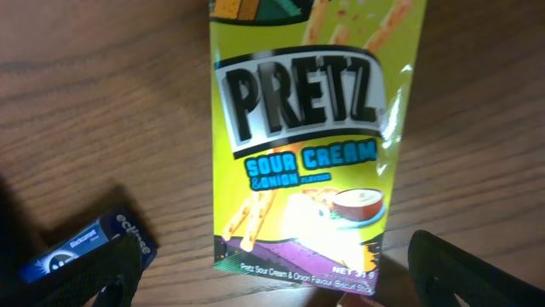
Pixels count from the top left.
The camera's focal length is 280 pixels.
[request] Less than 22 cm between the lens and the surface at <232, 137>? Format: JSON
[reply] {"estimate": true}
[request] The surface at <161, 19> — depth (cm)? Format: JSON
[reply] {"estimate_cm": 13.8}
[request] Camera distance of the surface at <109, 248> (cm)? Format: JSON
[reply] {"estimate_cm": 8.0}
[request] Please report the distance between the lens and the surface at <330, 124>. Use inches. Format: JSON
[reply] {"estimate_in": 4.1}
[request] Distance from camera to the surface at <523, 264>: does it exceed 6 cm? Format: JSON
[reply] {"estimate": true}
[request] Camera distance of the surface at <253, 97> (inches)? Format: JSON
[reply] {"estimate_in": 4.2}
